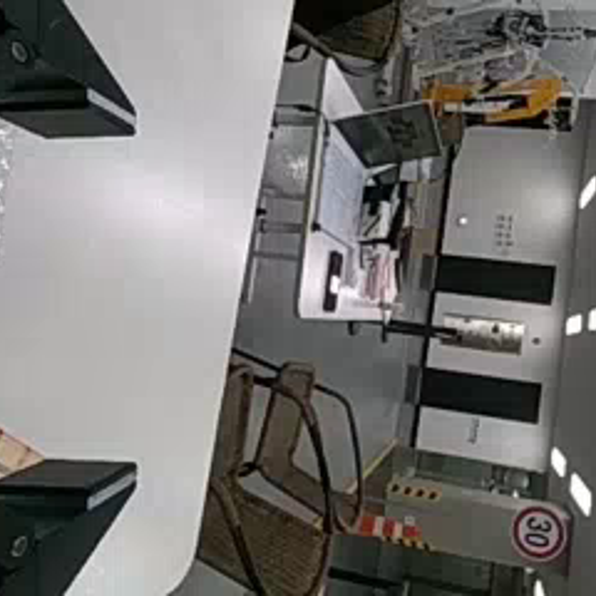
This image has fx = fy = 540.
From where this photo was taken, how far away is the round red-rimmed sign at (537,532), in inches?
175.2
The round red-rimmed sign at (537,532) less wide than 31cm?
no
